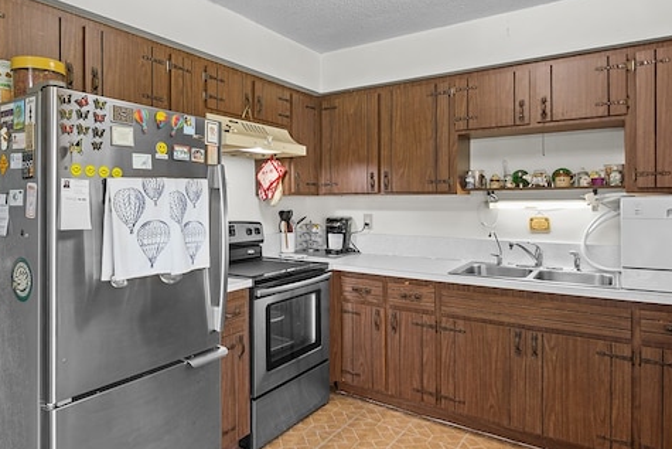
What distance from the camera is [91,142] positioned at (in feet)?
5.33

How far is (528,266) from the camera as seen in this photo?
334 centimetres

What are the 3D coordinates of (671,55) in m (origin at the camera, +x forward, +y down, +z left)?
(2.72, -0.91, -1.80)

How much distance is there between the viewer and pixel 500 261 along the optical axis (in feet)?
11.3

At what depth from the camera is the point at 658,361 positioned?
2526 mm

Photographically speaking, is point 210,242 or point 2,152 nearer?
point 2,152

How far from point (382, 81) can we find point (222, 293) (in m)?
2.17

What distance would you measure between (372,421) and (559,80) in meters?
2.41

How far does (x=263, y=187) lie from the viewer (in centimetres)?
362

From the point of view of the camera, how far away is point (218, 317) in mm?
2162

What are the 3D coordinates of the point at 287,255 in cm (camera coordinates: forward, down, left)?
(378, 24, 39)

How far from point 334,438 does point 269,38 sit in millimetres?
2648

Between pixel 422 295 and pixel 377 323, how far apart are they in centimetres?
40

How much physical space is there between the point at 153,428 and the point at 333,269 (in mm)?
1757

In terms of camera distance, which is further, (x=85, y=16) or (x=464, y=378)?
(x=464, y=378)

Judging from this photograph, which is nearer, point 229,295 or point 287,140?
point 229,295

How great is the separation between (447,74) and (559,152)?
898mm

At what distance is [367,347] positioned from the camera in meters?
3.36

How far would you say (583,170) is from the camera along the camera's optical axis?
320 cm

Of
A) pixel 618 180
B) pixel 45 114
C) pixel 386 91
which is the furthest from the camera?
pixel 386 91

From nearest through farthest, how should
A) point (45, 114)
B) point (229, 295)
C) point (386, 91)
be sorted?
point (45, 114), point (229, 295), point (386, 91)

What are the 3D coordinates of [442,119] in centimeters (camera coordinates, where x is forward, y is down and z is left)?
(340, -74, -73)

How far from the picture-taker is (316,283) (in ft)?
10.6
